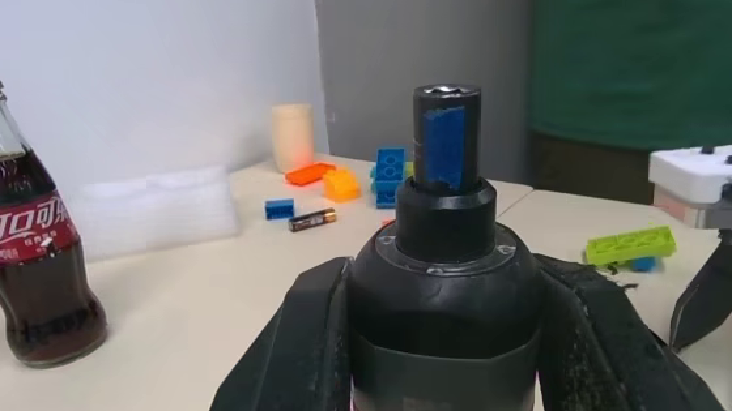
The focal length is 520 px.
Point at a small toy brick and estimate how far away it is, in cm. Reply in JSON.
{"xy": [648, 243], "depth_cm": 39.7}
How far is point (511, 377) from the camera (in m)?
0.080
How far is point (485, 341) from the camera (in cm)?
7.6
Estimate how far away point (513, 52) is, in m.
0.837
